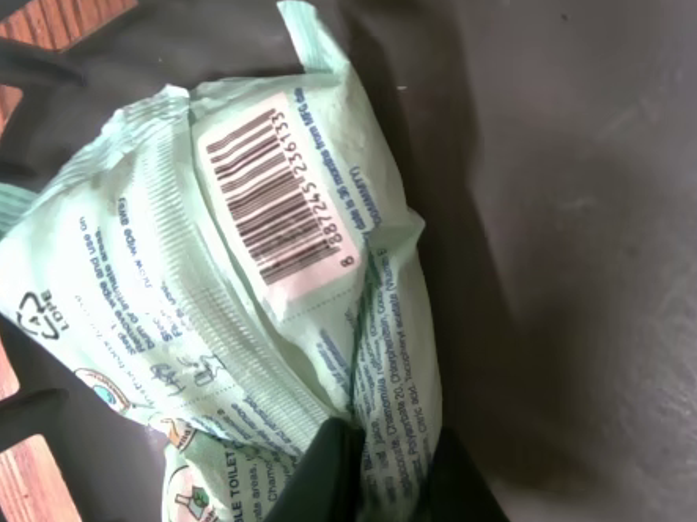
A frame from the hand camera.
Input: Guess how far the surface at 656,283 is from the lens. Use centimetres.
Output: Approx. 8.5 cm.
Input: Camera-to-surface at 348,456 range? Use centimetres.
Output: Approx. 8.1 cm.
Input: Based on this photo, what's the distance between the surface at 348,456 and the surface at 35,29? Use centimetres.
Output: Approx. 8.5 cm.
